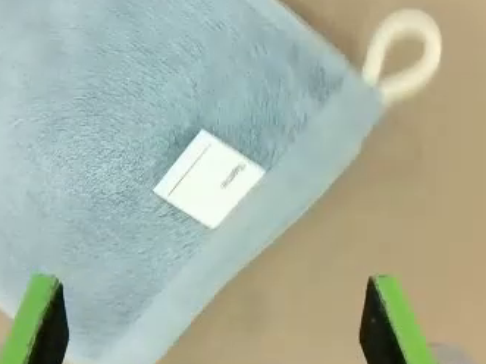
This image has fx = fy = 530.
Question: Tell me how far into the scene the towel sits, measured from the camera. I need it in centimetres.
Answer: 19.6 cm

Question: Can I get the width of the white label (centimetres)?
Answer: 3.0 cm

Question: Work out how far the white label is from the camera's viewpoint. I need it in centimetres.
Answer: 21.1 cm

